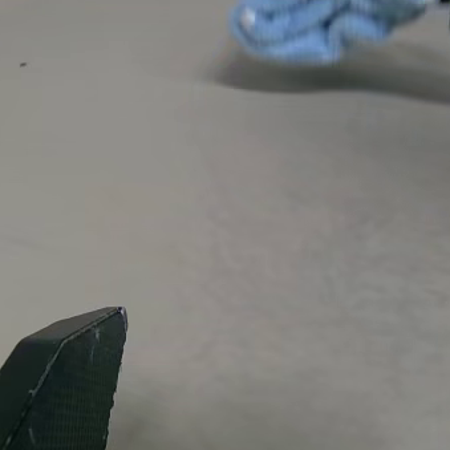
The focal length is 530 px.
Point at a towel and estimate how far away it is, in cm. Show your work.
Pixel: (324, 8)
Edge pixels: (232, 13), (422, 13)
Size in the image = 422 - 232 = 190 px
Physical size ≈ 13.8 cm
Distance = focal length · physical size / size in the image = 530 · 13.8 / 190 = 38.5 cm
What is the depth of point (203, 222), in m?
0.277
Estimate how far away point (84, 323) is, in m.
0.089
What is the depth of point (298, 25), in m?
0.383
